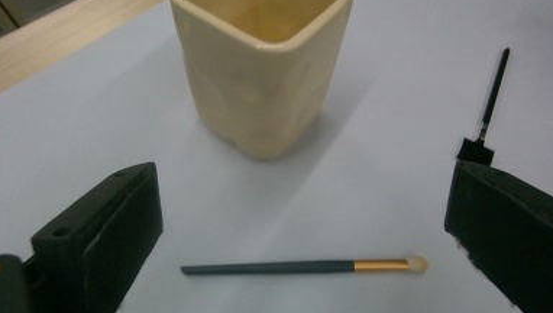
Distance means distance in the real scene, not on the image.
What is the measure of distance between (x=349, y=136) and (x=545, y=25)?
288mm

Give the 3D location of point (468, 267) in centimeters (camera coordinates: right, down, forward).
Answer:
(12.5, 7.2, 20.7)

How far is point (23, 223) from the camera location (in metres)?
0.200

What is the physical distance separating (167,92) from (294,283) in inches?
7.19

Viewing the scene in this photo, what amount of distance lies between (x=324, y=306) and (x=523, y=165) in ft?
0.647

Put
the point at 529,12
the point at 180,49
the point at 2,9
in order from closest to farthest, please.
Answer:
the point at 180,49 → the point at 529,12 → the point at 2,9

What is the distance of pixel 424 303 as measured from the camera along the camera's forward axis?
0.193m

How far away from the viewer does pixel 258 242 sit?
20.4 centimetres

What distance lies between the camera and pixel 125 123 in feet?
0.801

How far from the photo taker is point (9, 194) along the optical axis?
209mm

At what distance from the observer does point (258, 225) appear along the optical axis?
0.210 m

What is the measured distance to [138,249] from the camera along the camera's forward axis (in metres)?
0.077

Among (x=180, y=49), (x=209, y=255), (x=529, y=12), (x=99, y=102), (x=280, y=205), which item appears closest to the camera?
(x=209, y=255)

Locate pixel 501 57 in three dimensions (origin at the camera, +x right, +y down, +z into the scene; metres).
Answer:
(0.227, -0.100, 0.317)

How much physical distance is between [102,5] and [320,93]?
294 millimetres

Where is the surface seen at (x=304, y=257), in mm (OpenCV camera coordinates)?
(18, 65, 202)

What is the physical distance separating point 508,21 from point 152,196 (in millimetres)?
426

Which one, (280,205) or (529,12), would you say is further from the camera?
(529,12)

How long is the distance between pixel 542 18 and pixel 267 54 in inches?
15.17

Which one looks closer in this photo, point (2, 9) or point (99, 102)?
point (99, 102)

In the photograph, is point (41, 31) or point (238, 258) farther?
point (41, 31)

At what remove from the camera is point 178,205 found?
21.3 centimetres

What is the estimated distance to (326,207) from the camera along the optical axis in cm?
22.1
